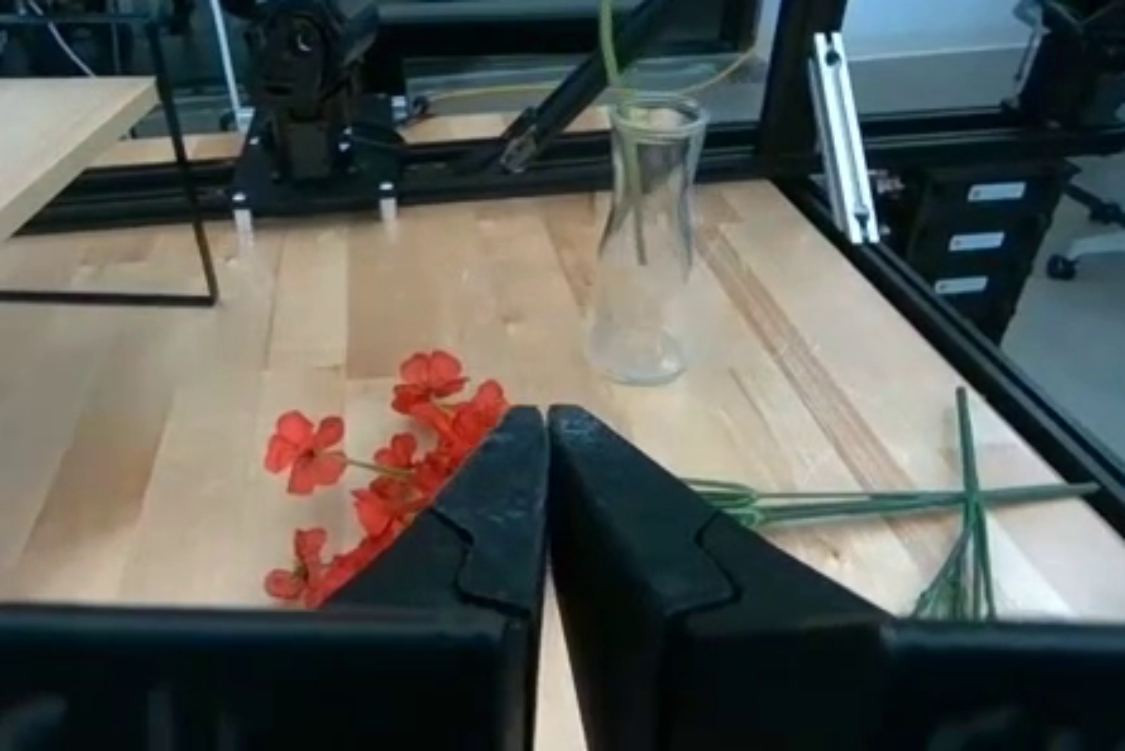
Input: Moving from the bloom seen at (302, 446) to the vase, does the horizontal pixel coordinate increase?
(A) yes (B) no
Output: A
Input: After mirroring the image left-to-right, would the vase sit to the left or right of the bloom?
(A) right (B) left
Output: B
